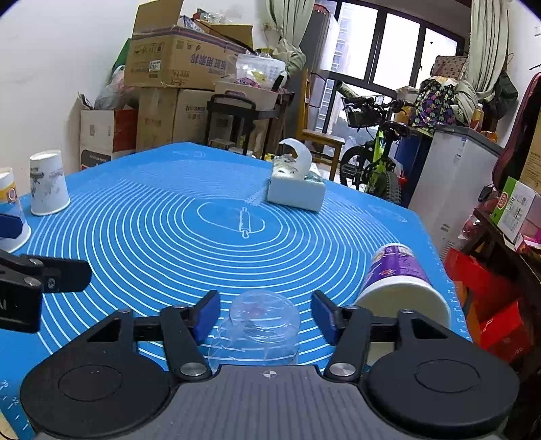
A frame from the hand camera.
Operator: Depth order question: does the point at <302, 281> come after the purple paper cup near <399, 281> going away from the camera? Return a boolean.
Robot: True
Operator: Camera distance of the blue mat near <169, 244>? Tell me briefly.
Robot: Roughly 26 cm.
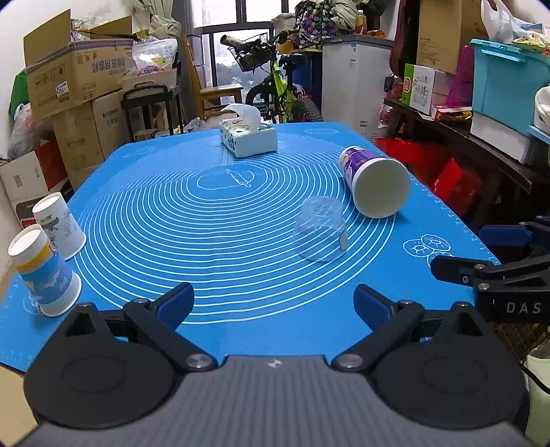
Operator: Depth order question: does the white cabinet near <354, 79> come after the point at <90, 76> going away from the camera? Return a boolean.
Robot: True
Operator: Camera distance of the blue mat near <213, 213>? Tell me briefly.
Robot: Roughly 34 cm.
